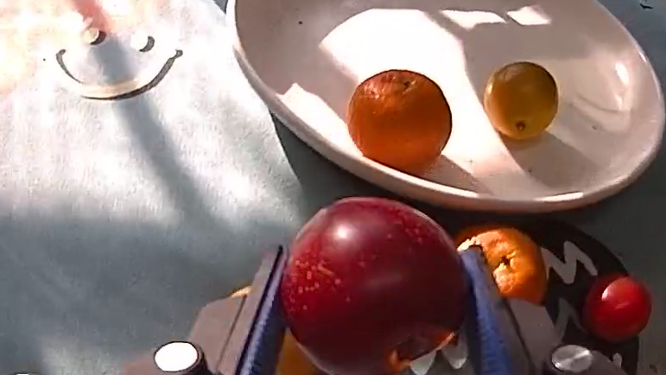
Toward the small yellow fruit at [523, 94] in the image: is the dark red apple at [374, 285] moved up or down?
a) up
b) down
a
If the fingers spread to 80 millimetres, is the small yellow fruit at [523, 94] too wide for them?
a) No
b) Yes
a
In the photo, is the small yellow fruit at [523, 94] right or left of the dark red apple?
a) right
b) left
a
